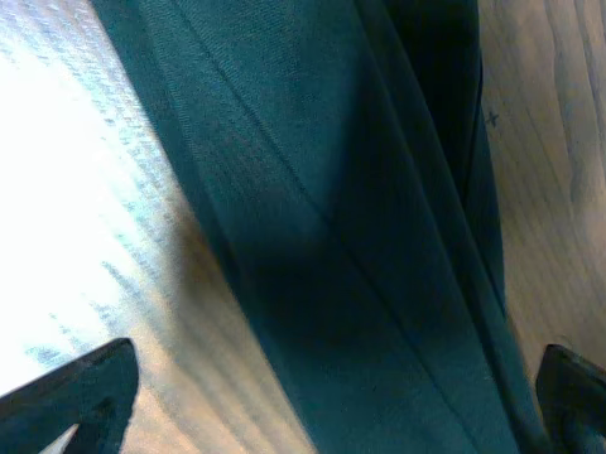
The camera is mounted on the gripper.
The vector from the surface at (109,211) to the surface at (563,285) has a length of 19 cm.
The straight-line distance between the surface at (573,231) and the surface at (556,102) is 6 cm.
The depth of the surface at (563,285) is 18 cm.
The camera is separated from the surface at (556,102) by 16 cm.
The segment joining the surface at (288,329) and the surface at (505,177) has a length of 10 cm.
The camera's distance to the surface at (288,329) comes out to 15 cm.
